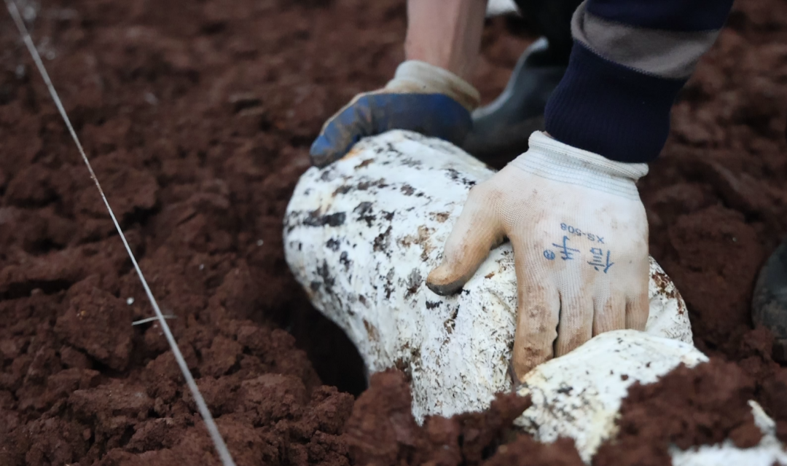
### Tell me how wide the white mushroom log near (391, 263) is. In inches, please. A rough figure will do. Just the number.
6

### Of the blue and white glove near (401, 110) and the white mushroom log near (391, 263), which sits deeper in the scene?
blue and white glove

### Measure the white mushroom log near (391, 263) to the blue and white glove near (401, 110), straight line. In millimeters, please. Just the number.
182

